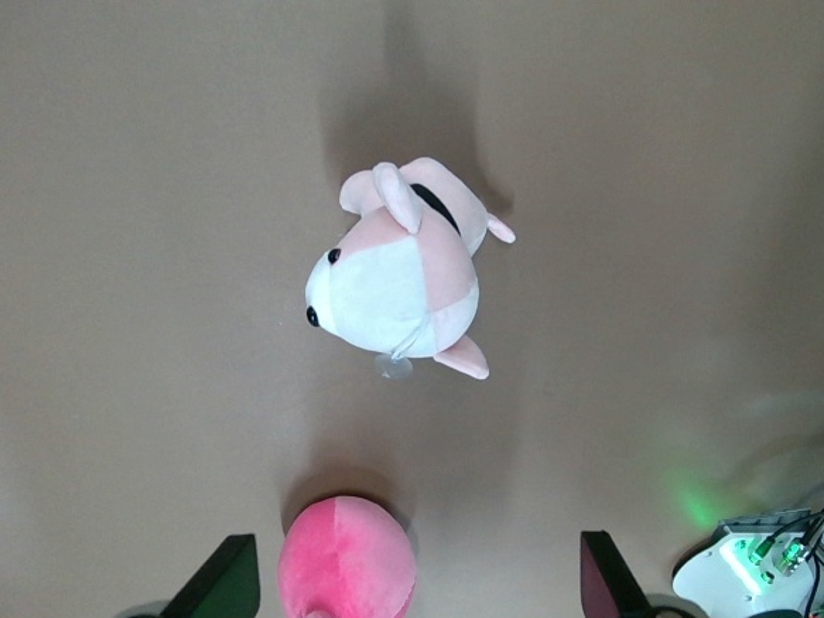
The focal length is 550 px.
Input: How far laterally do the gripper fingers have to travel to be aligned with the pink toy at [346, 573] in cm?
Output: left 9.5
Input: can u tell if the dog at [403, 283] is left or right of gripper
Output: left
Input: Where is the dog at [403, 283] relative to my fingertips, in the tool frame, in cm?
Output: left 2.0, up 7.5, forward 18.4
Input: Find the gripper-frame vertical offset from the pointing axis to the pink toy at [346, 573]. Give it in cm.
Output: down 21.5
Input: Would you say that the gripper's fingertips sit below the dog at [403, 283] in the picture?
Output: yes
